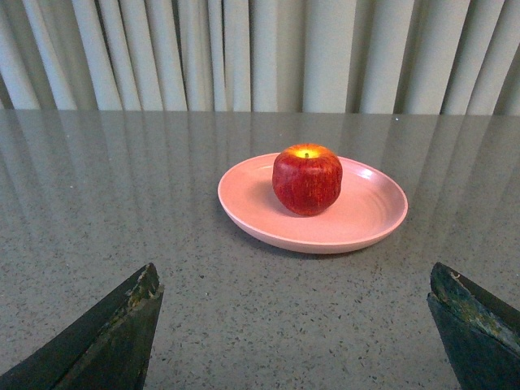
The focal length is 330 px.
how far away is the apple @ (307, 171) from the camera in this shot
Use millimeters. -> around 302 millimeters
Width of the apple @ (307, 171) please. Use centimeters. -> around 6.8 centimeters
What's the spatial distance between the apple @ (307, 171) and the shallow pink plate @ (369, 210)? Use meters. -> around 0.095 meters
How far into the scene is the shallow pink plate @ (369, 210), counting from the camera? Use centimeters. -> around 34.9 centimeters
